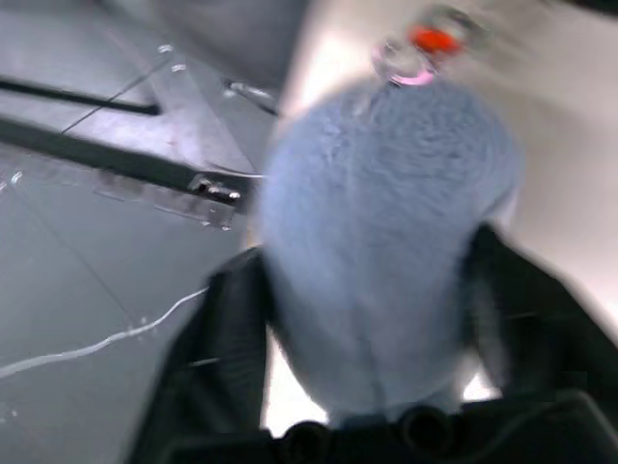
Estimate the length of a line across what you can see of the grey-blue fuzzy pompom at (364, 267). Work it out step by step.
Actual span ≈ 7.9 cm
Endpoints: (323, 406), (418, 86)
Span in pixels = √((418 - 323)² + (406 - 86)²) = 334 px
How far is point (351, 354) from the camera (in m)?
0.083
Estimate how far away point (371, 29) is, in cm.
10.8
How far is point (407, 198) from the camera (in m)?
0.077
